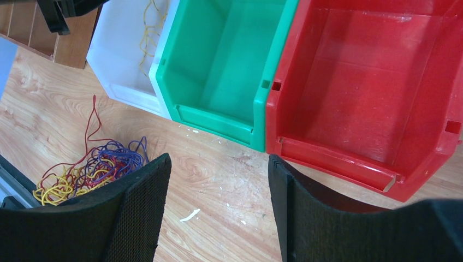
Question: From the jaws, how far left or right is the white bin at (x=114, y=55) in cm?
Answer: left 14.8

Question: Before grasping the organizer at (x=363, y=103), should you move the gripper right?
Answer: yes

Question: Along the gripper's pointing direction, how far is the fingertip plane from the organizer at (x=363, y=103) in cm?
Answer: 8.6

